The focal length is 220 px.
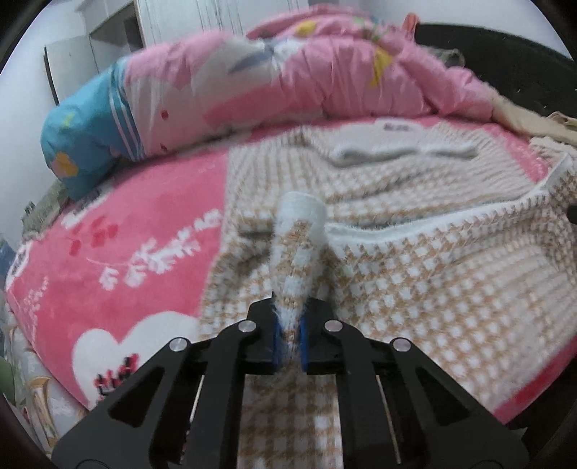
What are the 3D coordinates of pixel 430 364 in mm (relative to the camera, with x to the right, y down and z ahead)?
(48, 46, 55)

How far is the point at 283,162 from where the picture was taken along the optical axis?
240mm

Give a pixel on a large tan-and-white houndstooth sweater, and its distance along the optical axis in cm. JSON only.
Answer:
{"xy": [415, 274], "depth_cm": 13.6}

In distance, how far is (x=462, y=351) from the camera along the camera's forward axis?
0.306 ft

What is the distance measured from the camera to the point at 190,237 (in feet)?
0.79

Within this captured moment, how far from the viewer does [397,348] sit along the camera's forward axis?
0.07 meters

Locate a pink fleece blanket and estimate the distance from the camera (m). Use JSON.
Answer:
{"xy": [119, 274], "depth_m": 0.216}

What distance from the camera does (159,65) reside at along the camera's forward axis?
1.061 feet

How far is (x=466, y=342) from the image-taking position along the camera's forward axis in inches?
3.75

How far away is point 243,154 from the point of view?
0.942 ft

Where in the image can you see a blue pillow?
[83,144]

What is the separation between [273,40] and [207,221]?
46.2cm

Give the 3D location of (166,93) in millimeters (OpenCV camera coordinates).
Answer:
(-264, -292, 354)

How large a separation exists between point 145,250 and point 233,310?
0.17 meters

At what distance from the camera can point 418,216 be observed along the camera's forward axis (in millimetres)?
165

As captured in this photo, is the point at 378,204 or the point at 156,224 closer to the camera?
the point at 378,204

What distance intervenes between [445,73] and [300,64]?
365 millimetres

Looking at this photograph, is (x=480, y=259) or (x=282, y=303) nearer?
(x=282, y=303)

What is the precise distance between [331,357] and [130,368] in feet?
0.61
